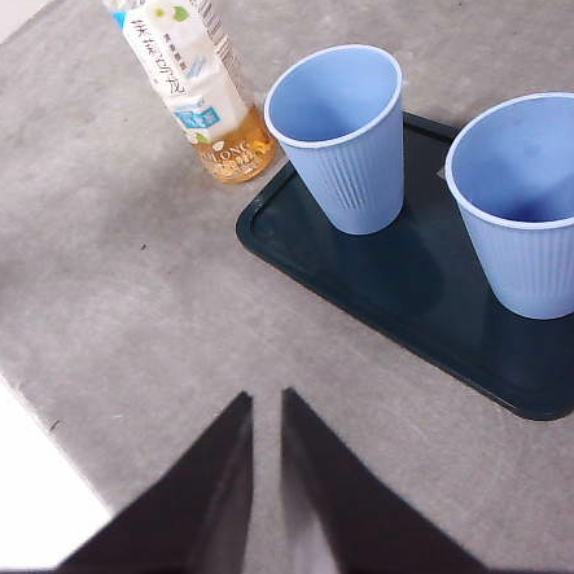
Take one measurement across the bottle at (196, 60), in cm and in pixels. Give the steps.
Real size ~ 6.1 cm
Edges: (153, 85), (229, 43)
Size in the image = sqrt((229 - 153)**2 + (85 - 43)**2) = 87 px
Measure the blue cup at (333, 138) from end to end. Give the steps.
Real size ~ 11.8 cm
Edges: (333, 47), (333, 224)
Size in the image = 224 - 47 = 177 px
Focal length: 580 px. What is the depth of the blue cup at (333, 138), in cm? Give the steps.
Depth = focal length * real size / size in the image = 580 * 11.8 / 177 = 38.7 cm
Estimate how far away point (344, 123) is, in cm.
40.3
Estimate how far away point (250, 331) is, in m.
0.415
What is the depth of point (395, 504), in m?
0.079
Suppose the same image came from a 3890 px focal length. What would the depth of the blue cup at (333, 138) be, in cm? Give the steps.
Depth = focal length * real size / size in the image = 3890 * 11.8 / 177 = 259.3 cm
